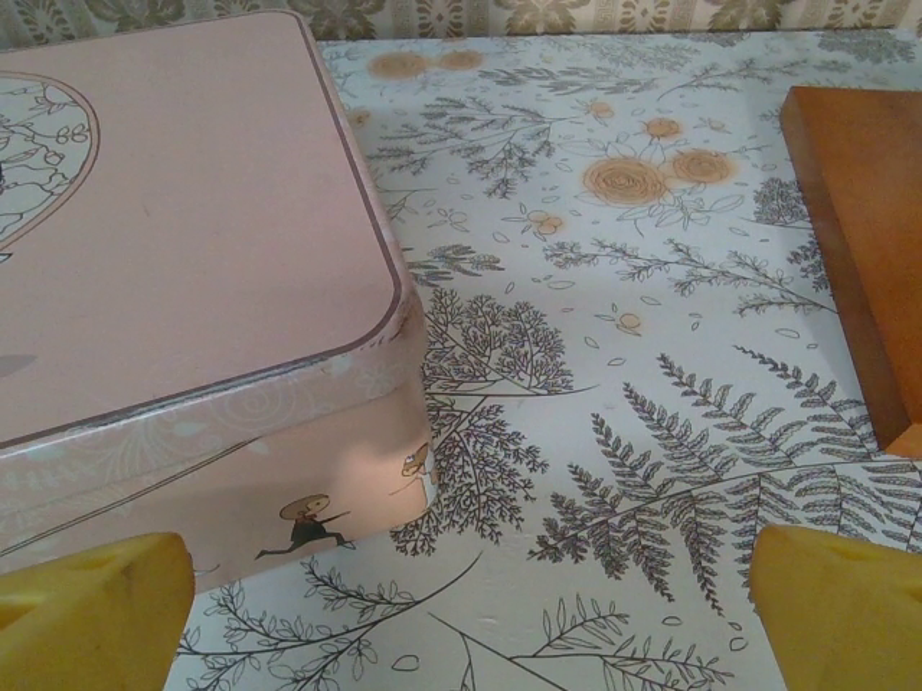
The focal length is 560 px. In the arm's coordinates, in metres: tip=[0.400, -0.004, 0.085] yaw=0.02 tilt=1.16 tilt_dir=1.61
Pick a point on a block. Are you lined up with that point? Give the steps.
Block: at (857, 216)
Spot straight below the gripper: (480, 660)
Offset right in the picture ≈ 0.162 m
Offset up in the picture ≈ 0.157 m
Picture right, in the arm's axes = (cos(yaw), sin(yaw)) = (cos(0.02), sin(0.02)) = (1.000, 0.020)
Picture up, in the arm's axes = (-sin(yaw), cos(yaw)) = (-0.020, 1.000)
Move = offset right × picture right + offset up × picture up = 0.162 × (1.000, 0.020) + 0.157 × (-0.020, 1.000) = (0.159, 0.160) m
Goal = tip + move = (0.400, -0.004) + (0.159, 0.160) = (0.559, 0.156) m
Distance to move = √(0.159² + 0.160²) = 0.226 m
Lined up (within 0.02 m)? 0.226 ≥ 0.02, so no
